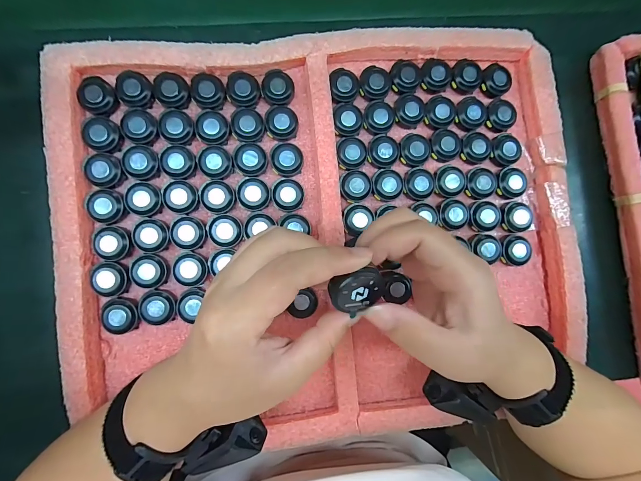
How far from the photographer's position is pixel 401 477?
0.23 m

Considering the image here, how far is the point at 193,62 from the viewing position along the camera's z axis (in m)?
0.26

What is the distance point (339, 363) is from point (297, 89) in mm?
255

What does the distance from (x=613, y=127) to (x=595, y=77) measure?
63mm

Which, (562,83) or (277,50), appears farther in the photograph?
(562,83)

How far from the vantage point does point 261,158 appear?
0.27 m

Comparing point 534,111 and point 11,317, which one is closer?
point 534,111

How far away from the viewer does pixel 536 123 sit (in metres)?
0.30

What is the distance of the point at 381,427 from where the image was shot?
273 millimetres

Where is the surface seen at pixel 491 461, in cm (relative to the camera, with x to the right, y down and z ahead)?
(37.3, 48.2, 66.7)

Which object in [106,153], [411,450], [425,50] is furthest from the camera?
[411,450]

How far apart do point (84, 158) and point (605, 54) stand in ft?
1.70

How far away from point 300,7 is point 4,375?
823 millimetres

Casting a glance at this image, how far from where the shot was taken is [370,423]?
0.895 feet

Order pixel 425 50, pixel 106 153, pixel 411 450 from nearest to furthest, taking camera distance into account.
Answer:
pixel 106 153
pixel 425 50
pixel 411 450

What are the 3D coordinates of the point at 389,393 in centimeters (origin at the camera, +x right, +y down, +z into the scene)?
(6.6, 14.5, 29.0)

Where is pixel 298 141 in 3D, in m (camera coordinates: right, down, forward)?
(-0.020, -0.092, 0.287)

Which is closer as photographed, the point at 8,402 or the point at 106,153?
the point at 106,153

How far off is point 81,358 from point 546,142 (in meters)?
0.46

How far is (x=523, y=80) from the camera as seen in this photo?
307 millimetres

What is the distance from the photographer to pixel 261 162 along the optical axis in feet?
0.89

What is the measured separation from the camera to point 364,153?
283 mm

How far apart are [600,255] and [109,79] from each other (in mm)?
527
